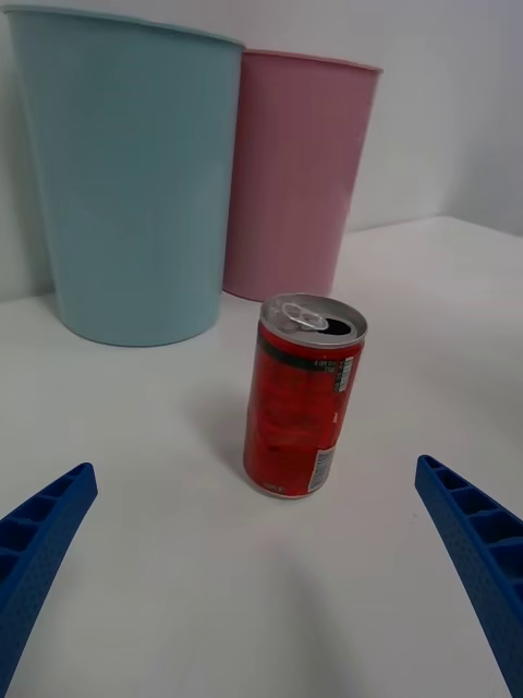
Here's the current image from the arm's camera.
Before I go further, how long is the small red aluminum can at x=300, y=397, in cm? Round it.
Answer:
11 cm
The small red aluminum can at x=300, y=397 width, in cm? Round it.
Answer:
5 cm
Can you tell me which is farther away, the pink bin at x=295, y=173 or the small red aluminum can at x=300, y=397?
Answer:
the pink bin
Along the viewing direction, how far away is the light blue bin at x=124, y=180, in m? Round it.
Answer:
0.29 m
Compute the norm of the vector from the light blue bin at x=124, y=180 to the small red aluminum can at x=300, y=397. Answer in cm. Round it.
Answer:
20 cm
